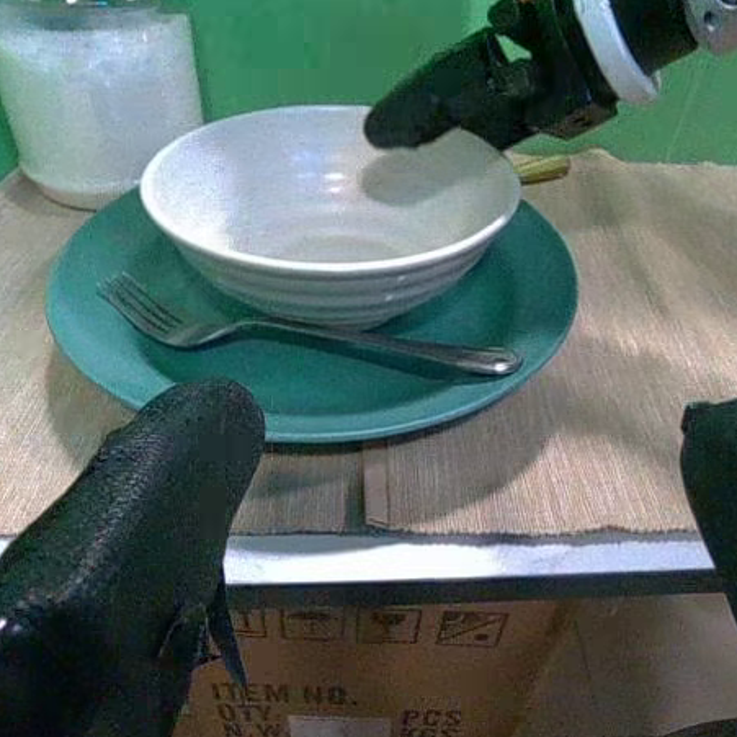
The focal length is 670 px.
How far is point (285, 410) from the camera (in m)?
0.26
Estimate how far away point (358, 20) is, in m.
0.42
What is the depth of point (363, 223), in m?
0.34
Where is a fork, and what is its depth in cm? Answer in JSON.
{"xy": [167, 324], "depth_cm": 28.2}
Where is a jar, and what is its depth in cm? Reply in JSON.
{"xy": [87, 44], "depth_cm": 33.8}
